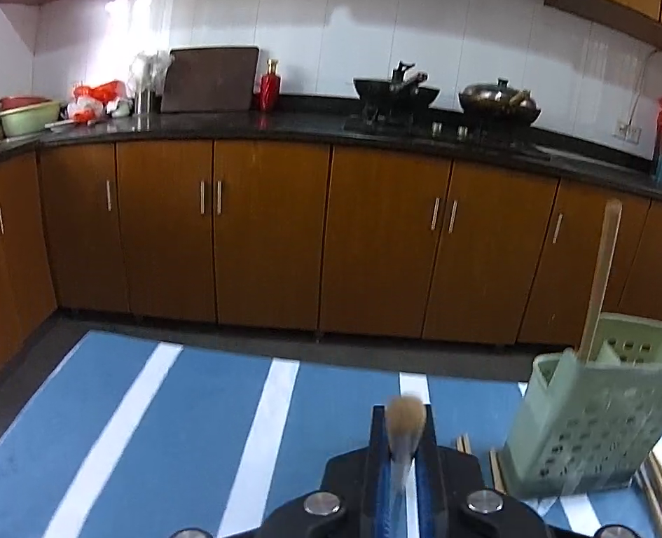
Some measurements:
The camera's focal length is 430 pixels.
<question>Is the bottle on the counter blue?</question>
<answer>No, the bottle beside the dark board is red.</answer>
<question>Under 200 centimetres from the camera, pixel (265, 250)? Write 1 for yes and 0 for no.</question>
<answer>1</answer>
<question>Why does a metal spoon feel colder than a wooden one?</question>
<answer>Metal conducts heat away from your hand faster than wood does.</answer>
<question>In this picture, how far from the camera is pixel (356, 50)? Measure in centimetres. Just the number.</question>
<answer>169</answer>
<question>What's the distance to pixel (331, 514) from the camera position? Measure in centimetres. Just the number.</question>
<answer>7</answer>
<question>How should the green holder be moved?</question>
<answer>Grip it firmly by its sides and keep it upright so that nothing inside falls out.</answer>
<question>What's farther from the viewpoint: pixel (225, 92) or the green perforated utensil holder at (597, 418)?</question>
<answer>pixel (225, 92)</answer>
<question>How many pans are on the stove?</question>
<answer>There are two pans on the stove.</answer>
